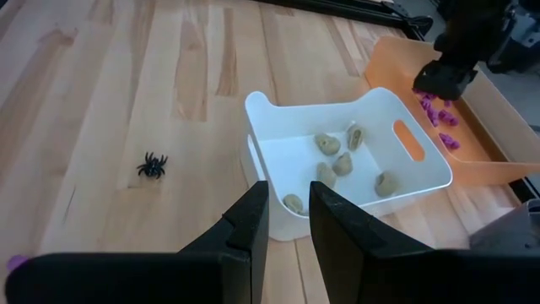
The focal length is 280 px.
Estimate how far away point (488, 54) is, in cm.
33.1
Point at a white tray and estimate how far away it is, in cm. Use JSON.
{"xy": [282, 155], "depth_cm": 33.3}
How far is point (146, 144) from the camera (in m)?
0.301
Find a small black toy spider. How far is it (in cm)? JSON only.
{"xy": [153, 168], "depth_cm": 28.7}
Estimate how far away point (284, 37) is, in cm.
49.6
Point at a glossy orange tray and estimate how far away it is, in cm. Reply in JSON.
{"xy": [483, 165], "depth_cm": 32.7}
